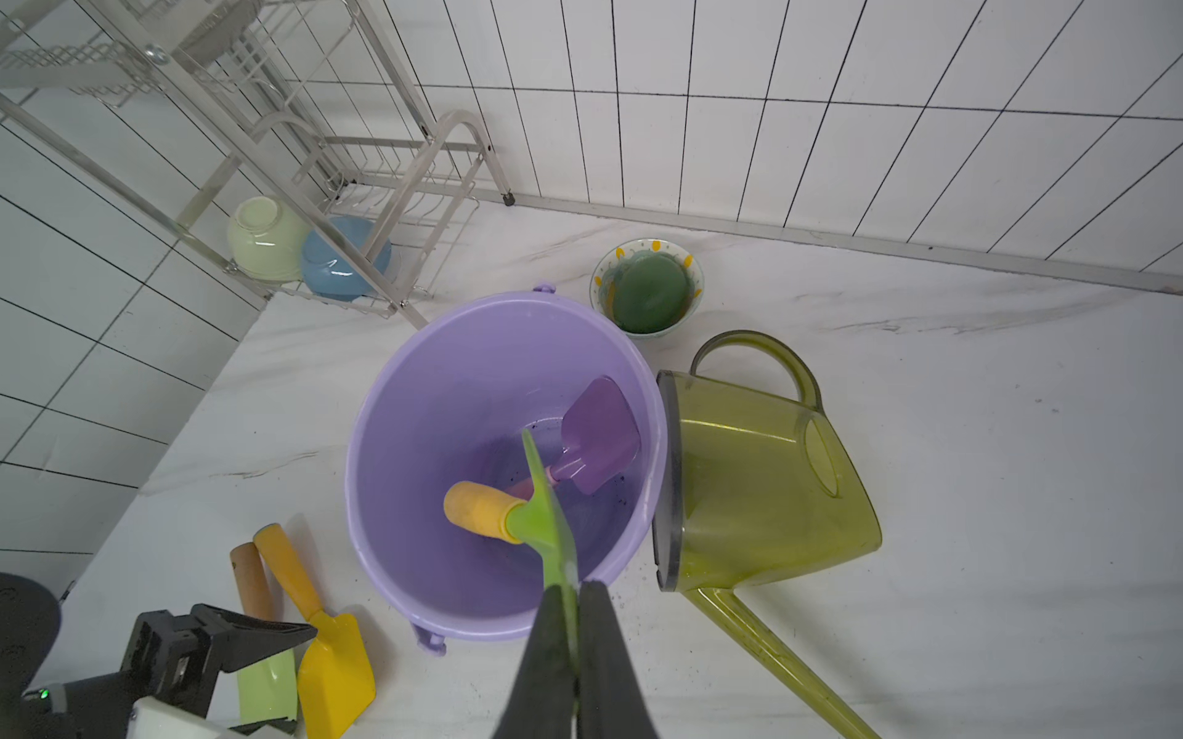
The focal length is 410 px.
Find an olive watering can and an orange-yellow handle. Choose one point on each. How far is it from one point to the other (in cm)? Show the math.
Olive watering can: pixel (766, 514), depth ≈ 30.6 cm
Orange-yellow handle: pixel (273, 542), depth ≈ 41.9 cm
Gap in the image plane ≈ 45.2 cm
Depth gap = 41.9 - 30.6 = 11.3 cm
Total distance = √(gap in the image plane² + depth gap²) = √(45.2² + 11.3²) = 46.6 cm
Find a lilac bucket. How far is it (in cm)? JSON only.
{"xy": [495, 371], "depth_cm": 37.2}
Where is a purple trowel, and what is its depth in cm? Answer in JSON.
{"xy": [601, 437], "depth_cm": 32.3}
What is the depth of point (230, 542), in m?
0.457
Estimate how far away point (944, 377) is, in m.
0.408
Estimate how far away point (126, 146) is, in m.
0.488
